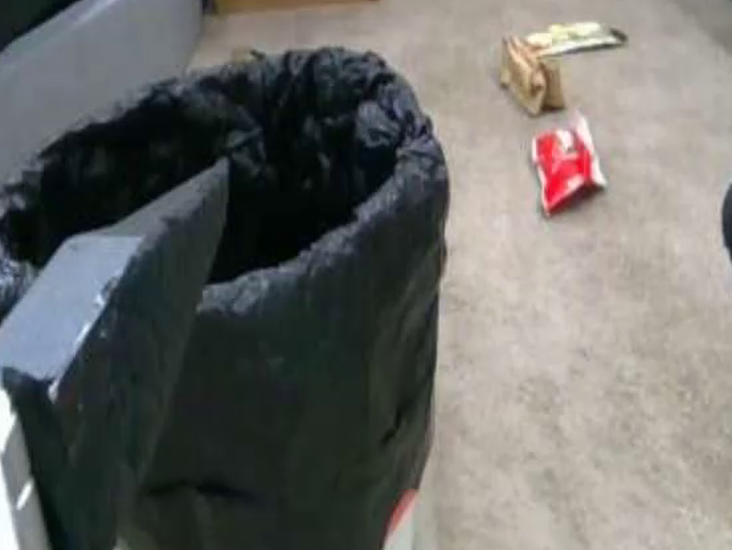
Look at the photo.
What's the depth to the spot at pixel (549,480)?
0.557 m.
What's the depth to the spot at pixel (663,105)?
1.015 m.
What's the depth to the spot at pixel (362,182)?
0.457 m.
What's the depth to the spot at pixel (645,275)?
0.727 m.
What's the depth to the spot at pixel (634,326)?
0.672 m.
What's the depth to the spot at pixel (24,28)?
0.926 m.
